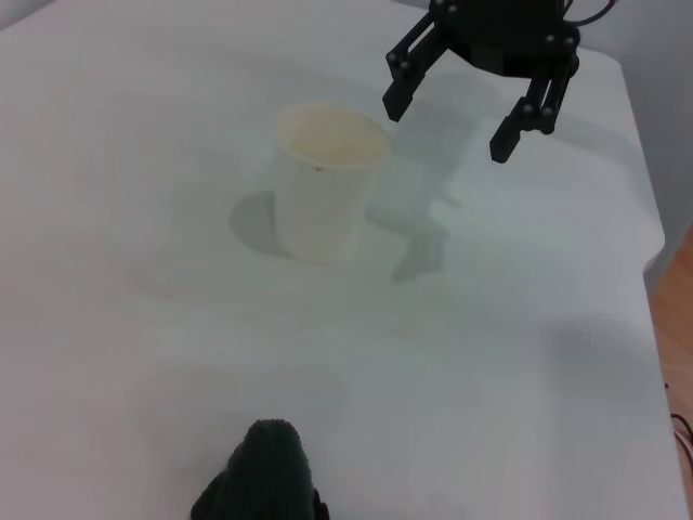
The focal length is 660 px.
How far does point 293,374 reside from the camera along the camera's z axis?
35.3cm

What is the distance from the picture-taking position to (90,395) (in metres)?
0.32

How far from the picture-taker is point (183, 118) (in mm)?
532

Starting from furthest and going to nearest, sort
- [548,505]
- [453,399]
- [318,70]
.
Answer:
[318,70] → [453,399] → [548,505]

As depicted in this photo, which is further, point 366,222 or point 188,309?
point 366,222

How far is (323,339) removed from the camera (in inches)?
14.81

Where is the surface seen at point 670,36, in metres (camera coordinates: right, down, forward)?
(0.388, -0.266, 0.779)

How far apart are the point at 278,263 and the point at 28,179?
176 mm

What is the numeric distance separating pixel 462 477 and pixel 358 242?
0.18m

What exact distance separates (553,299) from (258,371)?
0.21 metres

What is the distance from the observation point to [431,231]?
1.559 feet

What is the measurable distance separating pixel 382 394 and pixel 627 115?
0.49 metres

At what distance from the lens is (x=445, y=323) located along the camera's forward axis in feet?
1.33

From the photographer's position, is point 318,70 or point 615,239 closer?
point 615,239

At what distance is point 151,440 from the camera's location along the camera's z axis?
309 mm

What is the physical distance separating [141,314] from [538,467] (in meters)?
0.23

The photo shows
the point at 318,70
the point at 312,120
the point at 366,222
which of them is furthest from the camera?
the point at 318,70

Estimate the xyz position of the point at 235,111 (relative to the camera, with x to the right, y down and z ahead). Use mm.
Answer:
(-87, -128, 556)

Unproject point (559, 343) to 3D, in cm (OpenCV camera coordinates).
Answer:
(13.5, 5.0, 40.8)

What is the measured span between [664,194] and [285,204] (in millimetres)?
674

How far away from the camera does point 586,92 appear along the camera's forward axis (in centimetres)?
71.7

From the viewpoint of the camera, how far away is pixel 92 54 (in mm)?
585

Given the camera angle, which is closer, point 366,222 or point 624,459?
point 624,459
